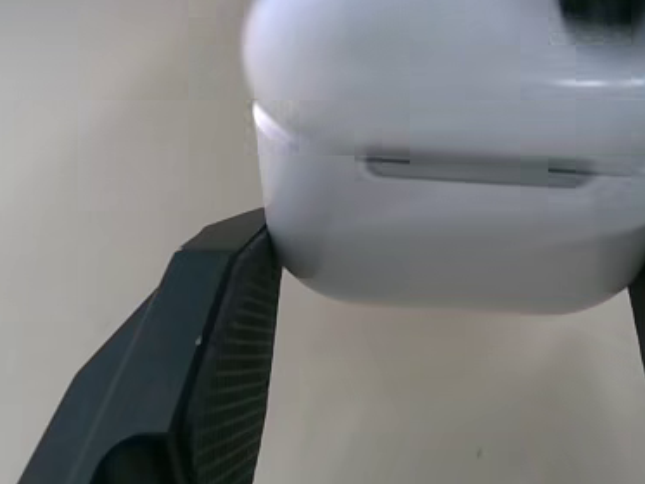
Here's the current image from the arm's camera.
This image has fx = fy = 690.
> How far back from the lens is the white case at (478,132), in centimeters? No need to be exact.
Roughly 7 centimeters.
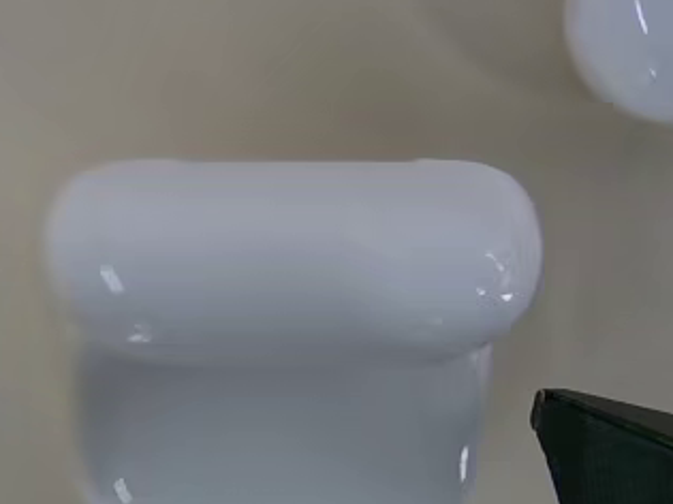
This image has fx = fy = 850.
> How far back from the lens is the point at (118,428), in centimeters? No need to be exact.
Roughly 9 centimeters.
